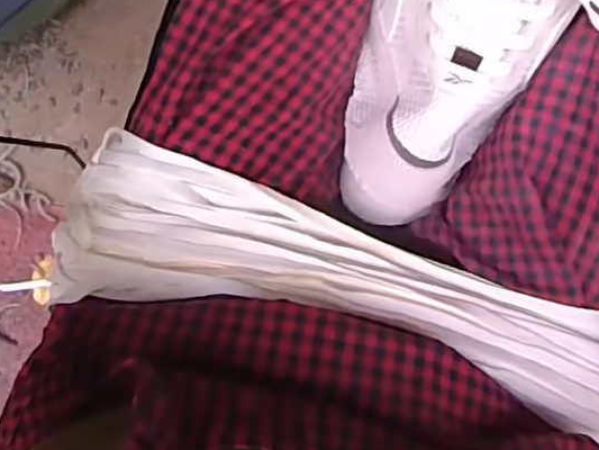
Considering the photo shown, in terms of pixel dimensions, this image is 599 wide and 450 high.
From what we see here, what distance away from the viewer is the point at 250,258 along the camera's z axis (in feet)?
1.21

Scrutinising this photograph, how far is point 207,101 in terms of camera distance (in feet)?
1.22

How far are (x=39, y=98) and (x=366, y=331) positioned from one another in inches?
24.14

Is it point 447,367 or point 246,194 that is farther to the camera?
point 246,194

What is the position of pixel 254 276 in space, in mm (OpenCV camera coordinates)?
(-24, 28, 364)

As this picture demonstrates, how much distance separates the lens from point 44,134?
79.5 centimetres

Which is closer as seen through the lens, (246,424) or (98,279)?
(246,424)

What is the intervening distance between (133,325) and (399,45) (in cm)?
21.3

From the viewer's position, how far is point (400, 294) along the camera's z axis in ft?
1.21

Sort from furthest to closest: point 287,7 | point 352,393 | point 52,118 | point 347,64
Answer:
point 52,118 → point 347,64 → point 287,7 → point 352,393

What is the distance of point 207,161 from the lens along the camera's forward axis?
384 millimetres

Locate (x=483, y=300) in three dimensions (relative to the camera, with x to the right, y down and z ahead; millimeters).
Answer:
(102, 42, 368)

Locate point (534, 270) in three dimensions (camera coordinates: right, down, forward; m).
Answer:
(0.135, 0.026, 0.380)

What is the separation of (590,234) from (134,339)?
0.817 feet

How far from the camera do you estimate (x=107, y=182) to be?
39.8cm

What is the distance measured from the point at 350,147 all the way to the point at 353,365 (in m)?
0.14

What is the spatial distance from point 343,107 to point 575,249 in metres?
0.16

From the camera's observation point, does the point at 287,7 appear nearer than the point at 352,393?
No

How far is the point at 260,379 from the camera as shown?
12.16 inches

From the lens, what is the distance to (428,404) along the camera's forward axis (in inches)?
12.36

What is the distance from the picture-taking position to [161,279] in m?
0.37

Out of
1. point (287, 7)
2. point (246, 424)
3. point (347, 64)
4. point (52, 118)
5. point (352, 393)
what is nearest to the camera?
point (246, 424)
